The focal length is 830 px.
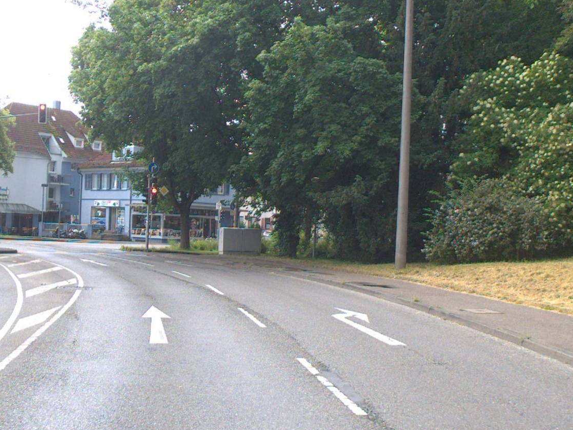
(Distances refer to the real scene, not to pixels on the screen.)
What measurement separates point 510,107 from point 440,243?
869 cm

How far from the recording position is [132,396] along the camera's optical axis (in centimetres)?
736

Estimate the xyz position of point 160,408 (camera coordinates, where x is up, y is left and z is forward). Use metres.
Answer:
(-1.56, 1.06, 6.93)

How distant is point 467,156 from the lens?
2840cm

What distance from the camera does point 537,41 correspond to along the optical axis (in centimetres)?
3527

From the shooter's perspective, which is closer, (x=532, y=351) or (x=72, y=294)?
(x=532, y=351)

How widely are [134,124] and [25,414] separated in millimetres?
28855

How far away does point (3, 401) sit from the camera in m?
6.89

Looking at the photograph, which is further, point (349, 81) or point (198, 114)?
point (198, 114)

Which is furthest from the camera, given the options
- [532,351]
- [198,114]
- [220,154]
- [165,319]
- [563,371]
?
[220,154]

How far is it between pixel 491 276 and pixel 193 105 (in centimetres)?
1639

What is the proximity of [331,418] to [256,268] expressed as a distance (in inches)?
886

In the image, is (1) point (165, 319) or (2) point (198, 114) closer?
(1) point (165, 319)

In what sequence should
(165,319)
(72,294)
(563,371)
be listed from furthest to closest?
(72,294) → (165,319) → (563,371)

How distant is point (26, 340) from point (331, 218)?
20.7 meters

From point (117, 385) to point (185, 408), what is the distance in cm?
115

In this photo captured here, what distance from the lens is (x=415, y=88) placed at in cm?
2860

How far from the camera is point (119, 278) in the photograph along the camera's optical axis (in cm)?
2284

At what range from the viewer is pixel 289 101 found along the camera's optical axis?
29268 millimetres

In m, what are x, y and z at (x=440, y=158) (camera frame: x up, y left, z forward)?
(2.03, -5.76, 31.89)

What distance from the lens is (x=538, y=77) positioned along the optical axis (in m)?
28.3

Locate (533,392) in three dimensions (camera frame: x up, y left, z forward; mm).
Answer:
(-1616, -2343, 8156)

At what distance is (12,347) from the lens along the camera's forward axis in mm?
9904
